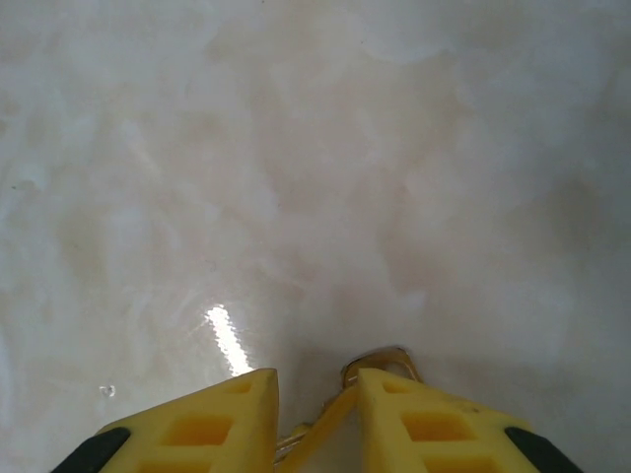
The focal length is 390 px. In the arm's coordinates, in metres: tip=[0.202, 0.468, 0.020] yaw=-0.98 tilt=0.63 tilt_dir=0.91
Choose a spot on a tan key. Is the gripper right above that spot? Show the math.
Tan key: pixel (385, 357)
Spot straight below the gripper: (325, 379)
Error right in the picture ≈ 0.016 m
Error up in the picture ≈ 0.006 m
Picture right, in the arm's axes = (cos(yaw), sin(yaw)) = (cos(-0.98), sin(-0.98)) = (0.557, -0.830)
Picture up, in the arm's axes = (-sin(yaw), cos(yaw)) = (0.830, 0.557)
Move = error right × picture right + error up × picture up = 0.016 × (0.557, -0.830) + 0.006 × (0.830, 0.557) = (0.014, -0.010) m
New position = tip + move = (0.202, 0.468) + (0.014, -0.010) = (0.216, 0.458) m
Distance to move = √(0.014² + (-0.010)²) = 0.017 m
Lined up (within 0.02 m)? 0.017 < 0.02, so yes
